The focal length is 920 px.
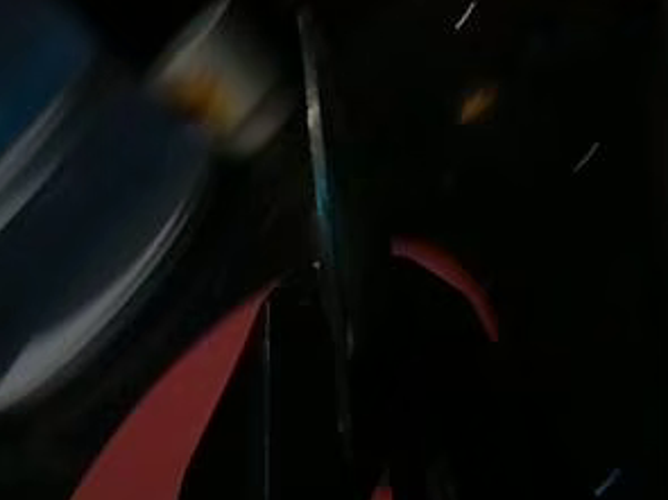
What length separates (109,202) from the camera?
587mm

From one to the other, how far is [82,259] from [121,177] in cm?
6.0

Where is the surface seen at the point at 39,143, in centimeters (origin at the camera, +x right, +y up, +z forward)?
(-17.7, 6.4, 53.4)

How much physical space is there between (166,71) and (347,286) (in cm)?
53.6

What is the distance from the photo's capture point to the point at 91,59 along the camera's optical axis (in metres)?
0.578

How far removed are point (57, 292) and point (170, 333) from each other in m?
0.135

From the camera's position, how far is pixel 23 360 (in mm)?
605

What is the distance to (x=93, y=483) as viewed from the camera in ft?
1.290

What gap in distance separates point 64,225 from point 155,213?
5.8cm

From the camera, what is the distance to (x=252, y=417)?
78 millimetres

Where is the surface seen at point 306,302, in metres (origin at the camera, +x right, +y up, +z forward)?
(-0.003, -0.005, 0.086)

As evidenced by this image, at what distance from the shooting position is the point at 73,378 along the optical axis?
0.571m

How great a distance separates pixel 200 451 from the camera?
7.8 centimetres

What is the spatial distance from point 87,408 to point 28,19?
0.840 ft

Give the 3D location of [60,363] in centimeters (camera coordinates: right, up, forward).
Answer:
(-17.2, -7.0, 57.2)

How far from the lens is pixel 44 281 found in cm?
59.9

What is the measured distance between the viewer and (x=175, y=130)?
0.619 metres
